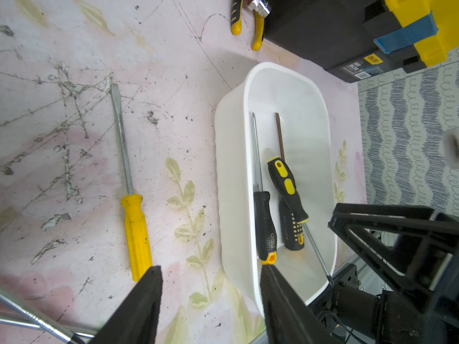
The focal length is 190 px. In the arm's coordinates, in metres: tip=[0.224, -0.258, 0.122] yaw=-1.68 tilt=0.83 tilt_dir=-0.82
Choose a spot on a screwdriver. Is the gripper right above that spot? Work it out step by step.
Screwdriver: at (135, 221)
Going straight down, the gripper lands at: (150, 240)
Gap right in the picture ~ -0.013 m
Gap up in the picture ~ 0.017 m
Picture right, in the arm's axes = (cos(yaw), sin(yaw)) = (cos(-1.68), sin(-1.68)) = (-0.109, -0.994)
Picture up, in the arm's axes = (-sin(yaw), cos(yaw)) = (0.994, -0.109)
Move = gap right * picture right + gap up * picture up = -0.013 * (-0.109, -0.994) + 0.017 * (0.994, -0.109) = (0.018, 0.011) m
Goal = tip + move = (0.224, -0.258) + (0.018, 0.011) = (0.242, -0.247) m
Length of the move = sqrt(0.018**2 + 0.011**2) = 0.021 m
Lined up (within 0.02 m)? 0.021 >= 0.02, so no
